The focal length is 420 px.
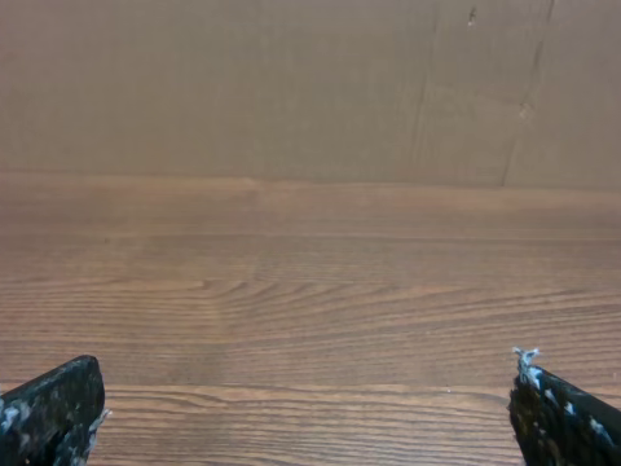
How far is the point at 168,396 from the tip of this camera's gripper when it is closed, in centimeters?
22.8

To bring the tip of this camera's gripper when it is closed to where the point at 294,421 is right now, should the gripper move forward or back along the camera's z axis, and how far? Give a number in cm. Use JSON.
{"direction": "forward", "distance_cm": 17.9}

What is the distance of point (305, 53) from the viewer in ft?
1.78

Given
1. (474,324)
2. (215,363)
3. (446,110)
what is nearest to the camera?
(215,363)

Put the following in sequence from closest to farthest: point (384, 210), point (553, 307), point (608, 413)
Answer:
1. point (608, 413)
2. point (553, 307)
3. point (384, 210)

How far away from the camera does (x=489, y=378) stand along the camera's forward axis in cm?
31.1

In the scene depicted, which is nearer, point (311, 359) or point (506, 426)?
point (506, 426)

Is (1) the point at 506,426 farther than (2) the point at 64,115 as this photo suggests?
No

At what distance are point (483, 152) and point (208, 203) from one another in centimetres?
39.7

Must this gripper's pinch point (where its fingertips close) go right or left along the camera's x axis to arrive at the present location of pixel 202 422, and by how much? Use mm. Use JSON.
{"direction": "left", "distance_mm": 70}

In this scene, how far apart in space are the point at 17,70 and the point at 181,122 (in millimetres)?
217

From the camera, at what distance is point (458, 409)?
0.939 feet

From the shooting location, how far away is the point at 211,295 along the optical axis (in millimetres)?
381

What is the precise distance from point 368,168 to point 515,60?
240 millimetres

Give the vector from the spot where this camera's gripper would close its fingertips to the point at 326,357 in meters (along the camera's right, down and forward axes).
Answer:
(0.013, 0.062, 0.228)

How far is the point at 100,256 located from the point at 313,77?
13.53 inches

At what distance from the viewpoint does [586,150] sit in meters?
0.61

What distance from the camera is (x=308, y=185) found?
1.988ft

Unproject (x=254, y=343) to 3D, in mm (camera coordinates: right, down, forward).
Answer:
(-44, 87, 332)

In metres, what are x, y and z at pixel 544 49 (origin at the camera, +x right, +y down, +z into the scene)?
(0.306, -0.240, 0.544)

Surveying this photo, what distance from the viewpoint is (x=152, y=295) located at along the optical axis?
378 millimetres

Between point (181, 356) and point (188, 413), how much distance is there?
0.05 metres

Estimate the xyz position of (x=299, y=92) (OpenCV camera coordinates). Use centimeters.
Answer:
(-1.5, -18.9, 56.7)

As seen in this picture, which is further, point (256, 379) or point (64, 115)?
point (64, 115)

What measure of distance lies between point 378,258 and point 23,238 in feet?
1.26

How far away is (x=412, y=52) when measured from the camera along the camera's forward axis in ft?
1.78

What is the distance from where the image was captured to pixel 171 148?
60.2 centimetres
